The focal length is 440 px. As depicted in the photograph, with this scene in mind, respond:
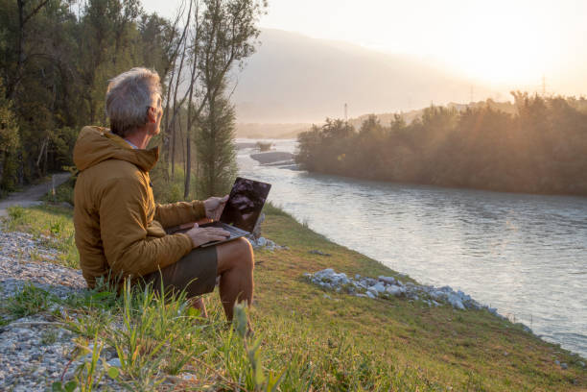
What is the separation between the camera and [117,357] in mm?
2117

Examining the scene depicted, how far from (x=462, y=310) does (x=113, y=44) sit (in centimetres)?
1940

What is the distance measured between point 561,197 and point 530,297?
78.6ft

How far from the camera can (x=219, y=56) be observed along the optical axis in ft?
61.5

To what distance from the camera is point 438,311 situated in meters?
8.66

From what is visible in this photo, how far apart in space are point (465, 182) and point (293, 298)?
3374 centimetres

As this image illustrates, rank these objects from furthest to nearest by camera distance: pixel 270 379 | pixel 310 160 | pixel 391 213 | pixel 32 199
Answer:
pixel 310 160
pixel 391 213
pixel 32 199
pixel 270 379

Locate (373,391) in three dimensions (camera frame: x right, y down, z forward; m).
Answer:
(0.50, 1.22, 2.74)

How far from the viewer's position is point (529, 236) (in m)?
18.5

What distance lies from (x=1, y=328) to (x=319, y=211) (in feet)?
76.9

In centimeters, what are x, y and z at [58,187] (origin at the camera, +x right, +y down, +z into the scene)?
(-1059, -37, 1972)

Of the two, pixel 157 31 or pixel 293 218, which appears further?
pixel 157 31

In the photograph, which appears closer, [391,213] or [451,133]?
[391,213]

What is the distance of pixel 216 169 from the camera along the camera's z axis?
1734cm

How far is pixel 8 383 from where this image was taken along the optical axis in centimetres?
178

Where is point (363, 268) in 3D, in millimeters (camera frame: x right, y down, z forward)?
(1872, 1949, 11758)

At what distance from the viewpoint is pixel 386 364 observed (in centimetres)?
346

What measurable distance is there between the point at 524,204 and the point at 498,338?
23869 mm

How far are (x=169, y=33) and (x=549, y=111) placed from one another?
29.9 metres

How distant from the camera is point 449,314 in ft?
28.0

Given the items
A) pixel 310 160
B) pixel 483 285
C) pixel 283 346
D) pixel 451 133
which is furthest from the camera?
pixel 310 160

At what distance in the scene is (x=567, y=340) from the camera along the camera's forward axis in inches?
320

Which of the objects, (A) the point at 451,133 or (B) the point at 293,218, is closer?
(B) the point at 293,218
